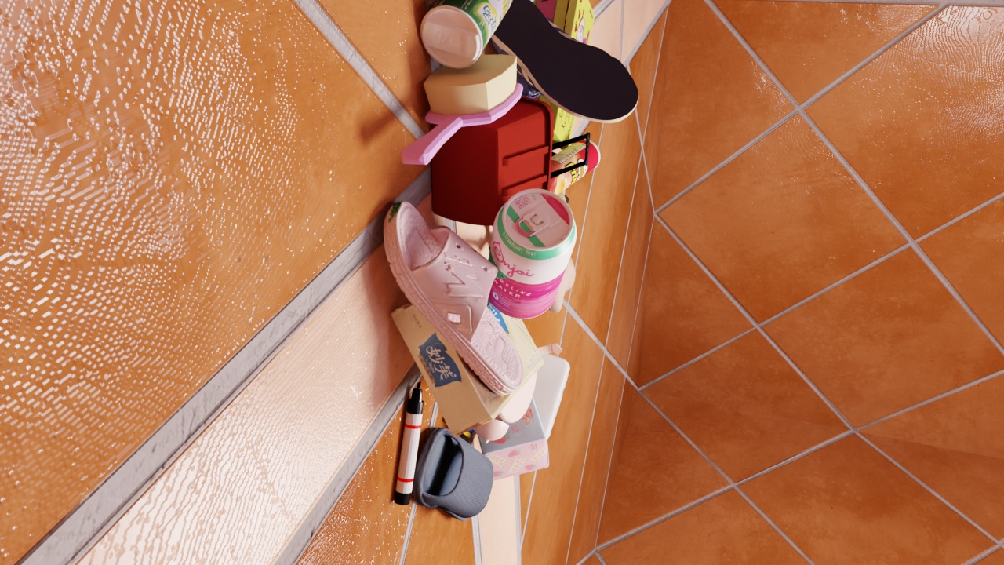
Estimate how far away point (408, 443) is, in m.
0.839
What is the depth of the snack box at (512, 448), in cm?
107.4
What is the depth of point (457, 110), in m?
0.721
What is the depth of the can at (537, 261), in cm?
80.6
